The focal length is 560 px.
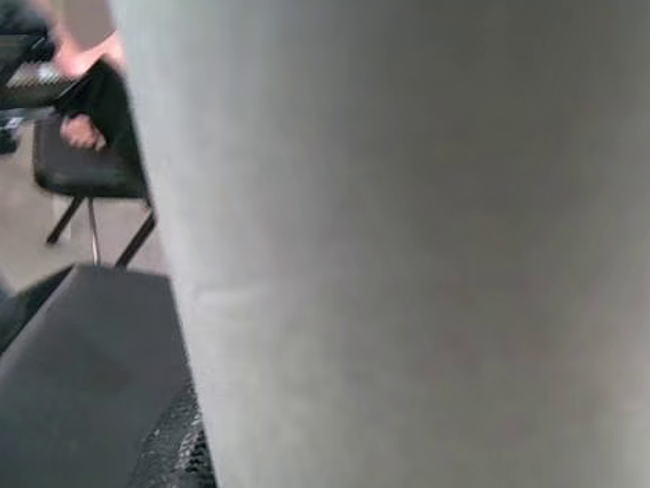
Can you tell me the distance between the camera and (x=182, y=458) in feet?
0.21

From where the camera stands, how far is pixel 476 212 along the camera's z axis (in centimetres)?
4.8

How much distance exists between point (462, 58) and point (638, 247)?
2.3cm

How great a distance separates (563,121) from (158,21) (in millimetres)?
37

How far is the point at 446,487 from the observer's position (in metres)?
0.06

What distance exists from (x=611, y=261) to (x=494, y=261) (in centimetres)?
1.1

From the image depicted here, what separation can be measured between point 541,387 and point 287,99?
0.04 metres

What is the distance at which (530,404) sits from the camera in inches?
2.15

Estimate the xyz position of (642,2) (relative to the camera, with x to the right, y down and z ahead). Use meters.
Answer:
(0.025, -0.019, 0.043)

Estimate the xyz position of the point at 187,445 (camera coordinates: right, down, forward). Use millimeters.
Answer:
(-16, 24, 66)

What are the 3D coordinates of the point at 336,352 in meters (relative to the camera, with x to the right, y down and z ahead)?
(0.001, 0.011, 0.056)

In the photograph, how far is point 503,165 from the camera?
47 mm

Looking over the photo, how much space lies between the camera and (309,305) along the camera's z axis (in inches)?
2.14

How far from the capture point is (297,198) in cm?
5.1

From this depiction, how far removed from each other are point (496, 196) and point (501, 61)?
0.036 feet

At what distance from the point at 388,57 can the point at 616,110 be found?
1.9cm

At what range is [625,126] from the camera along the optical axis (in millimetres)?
46

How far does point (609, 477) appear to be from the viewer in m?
0.06
